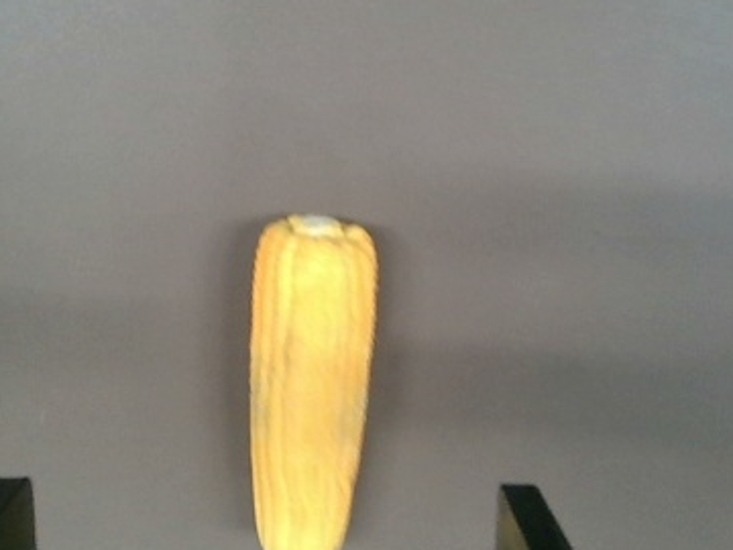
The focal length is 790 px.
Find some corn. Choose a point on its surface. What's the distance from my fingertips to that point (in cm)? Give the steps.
Where the fingertips would meet: pixel (273, 502), depth ≈ 16.4 cm
Corn: pixel (316, 263), depth ≈ 30.7 cm
Ahead = object depth − fingertip depth = 30.7 − 16.4 = 14.3 cm
Right of the fingertips ≈ 0.8 cm
Down from the fingertips ≈ -4.1 cm
Straight-line distance = √(ahead² + right² + down²) = √(14.3² + 0.8² + (-4.1)²) = 14.9 cm
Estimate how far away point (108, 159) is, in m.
0.34
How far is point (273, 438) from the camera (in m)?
0.32
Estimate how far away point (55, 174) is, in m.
0.34
